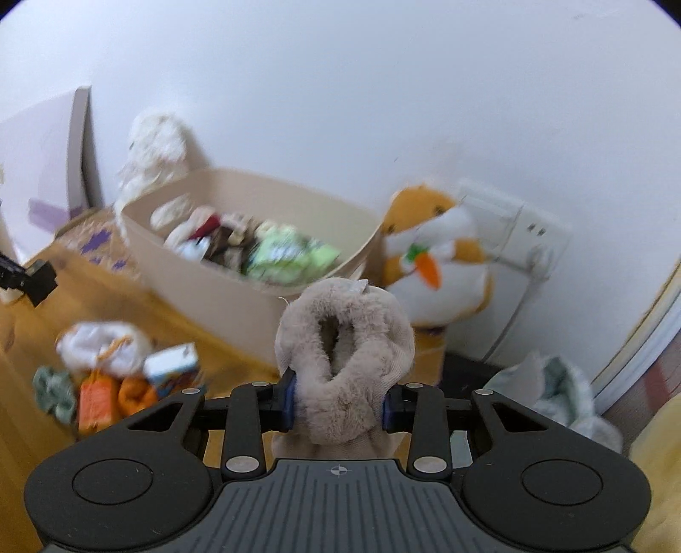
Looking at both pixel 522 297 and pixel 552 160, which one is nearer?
pixel 552 160

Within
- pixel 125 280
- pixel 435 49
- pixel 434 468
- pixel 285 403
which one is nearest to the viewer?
pixel 434 468

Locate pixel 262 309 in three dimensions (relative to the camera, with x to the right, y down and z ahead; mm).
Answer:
(-67, 9, 274)

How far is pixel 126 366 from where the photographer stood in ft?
0.786

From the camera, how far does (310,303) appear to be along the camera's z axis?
130mm

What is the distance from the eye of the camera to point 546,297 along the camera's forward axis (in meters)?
0.428

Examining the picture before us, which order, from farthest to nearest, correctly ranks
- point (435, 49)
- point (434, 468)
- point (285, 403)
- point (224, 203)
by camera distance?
1. point (224, 203)
2. point (435, 49)
3. point (285, 403)
4. point (434, 468)

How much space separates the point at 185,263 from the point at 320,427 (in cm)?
23.8

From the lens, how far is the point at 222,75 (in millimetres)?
387

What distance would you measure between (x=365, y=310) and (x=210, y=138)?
19.40 inches

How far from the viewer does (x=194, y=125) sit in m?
0.455

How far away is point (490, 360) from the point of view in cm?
50.7

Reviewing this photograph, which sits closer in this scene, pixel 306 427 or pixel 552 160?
pixel 306 427

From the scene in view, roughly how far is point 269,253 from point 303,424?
0.911 ft

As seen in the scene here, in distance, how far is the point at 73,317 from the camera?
34.2 cm

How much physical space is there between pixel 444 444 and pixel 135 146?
554 mm

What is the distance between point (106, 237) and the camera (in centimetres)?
49.6

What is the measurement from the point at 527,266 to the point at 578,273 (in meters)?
0.093

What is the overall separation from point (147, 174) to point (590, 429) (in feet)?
2.424

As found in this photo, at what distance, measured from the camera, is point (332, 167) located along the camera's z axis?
0.434m

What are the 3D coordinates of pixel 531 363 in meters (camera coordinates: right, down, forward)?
(0.221, 0.073, 0.313)

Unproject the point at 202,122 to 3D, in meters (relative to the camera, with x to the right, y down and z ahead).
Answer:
(-0.232, -0.302, 0.449)

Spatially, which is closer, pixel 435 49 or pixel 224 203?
pixel 435 49
